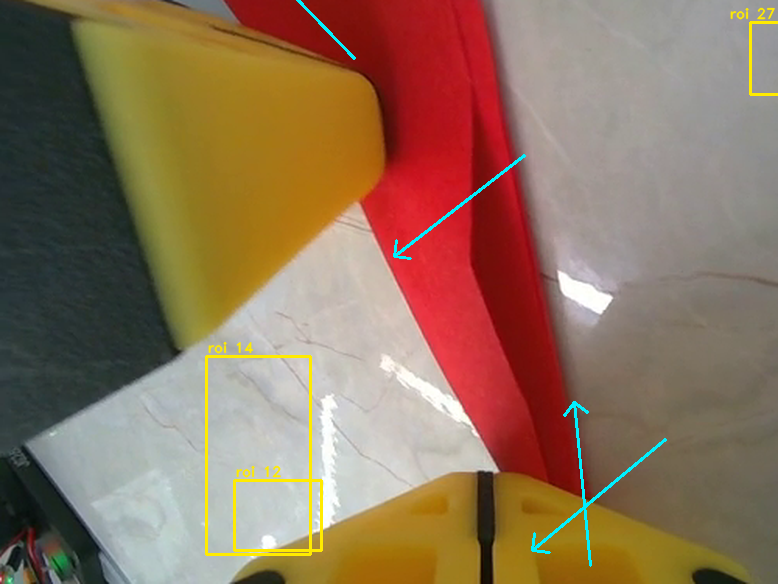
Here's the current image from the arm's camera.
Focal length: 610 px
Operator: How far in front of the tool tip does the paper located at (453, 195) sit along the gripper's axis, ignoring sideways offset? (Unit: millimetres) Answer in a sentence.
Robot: Depth-wise, along the approach, the paper located at (453, 195) lies in front of the fingers by 13 millimetres.
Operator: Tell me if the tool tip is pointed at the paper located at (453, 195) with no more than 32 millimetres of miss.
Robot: no
